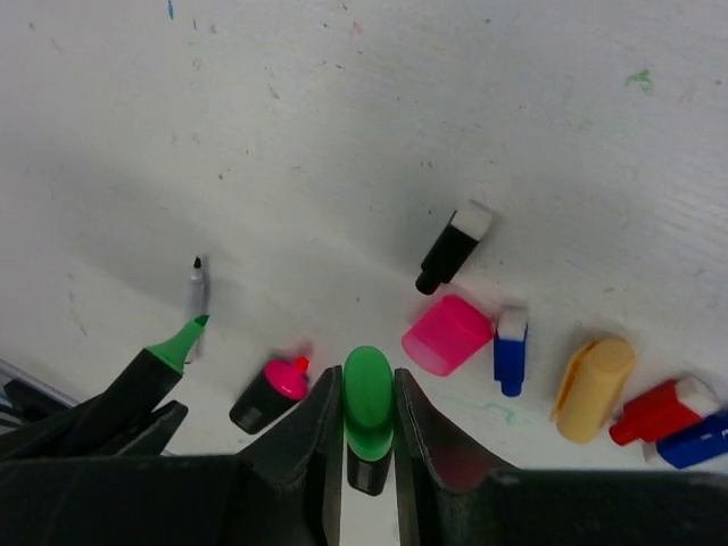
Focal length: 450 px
Input: I'd like to know the distance between the surface at (264,77) and the green cap @ (366,403).
(A) 0.368 meters
(B) 0.120 meters
(C) 0.210 meters
Output: B
Input: Figure out the depth difference between the surface at (58,139) and the closer surface at (264,77)
(A) 0.039 meters
(B) 0.059 meters
(C) 0.026 meters
Output: B
Input: what depth is the green cap @ (366,403) at
(A) 0.070 meters
(B) 0.127 meters
Output: B
Input: Estimate the distance that separates the surface at (97,297) and the surface at (424,320).
(A) 0.226 meters
(B) 0.483 meters
Output: A
Input: I wonder if the surface at (706,365) is further away from the camera than the surface at (82,195).
(A) No
(B) Yes
Output: A
Input: Which of these is closer to the viewer: the surface at (125,405) or the surface at (97,297)?
(A) the surface at (97,297)
(B) the surface at (125,405)
Output: B
Input: Length of the straight line joining the surface at (125,405) and the surface at (706,365)?
(A) 0.223 meters
(B) 0.022 meters
(C) 0.047 meters
(D) 0.103 meters
Output: A
